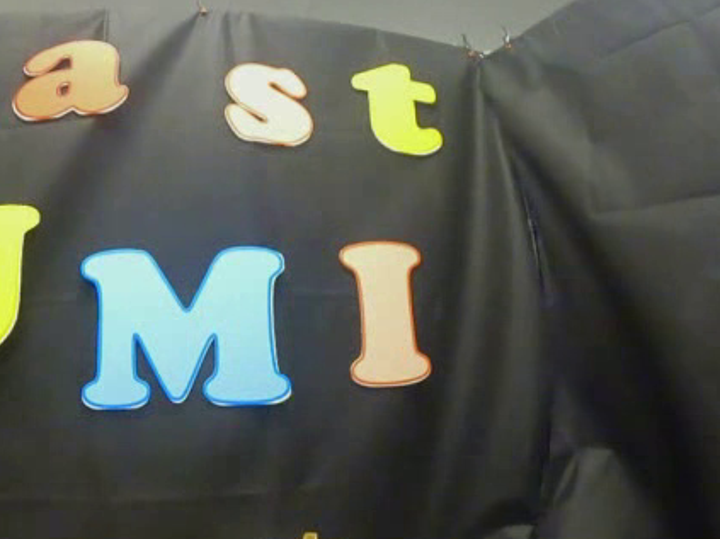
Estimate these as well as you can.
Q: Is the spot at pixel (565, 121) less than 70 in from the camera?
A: Yes.
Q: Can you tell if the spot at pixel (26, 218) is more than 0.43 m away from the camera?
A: Yes.
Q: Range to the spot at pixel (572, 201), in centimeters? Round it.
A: 103 cm.
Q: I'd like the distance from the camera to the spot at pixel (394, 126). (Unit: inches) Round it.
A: 48 in.
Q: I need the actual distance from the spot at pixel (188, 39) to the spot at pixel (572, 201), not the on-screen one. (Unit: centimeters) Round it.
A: 91 cm.
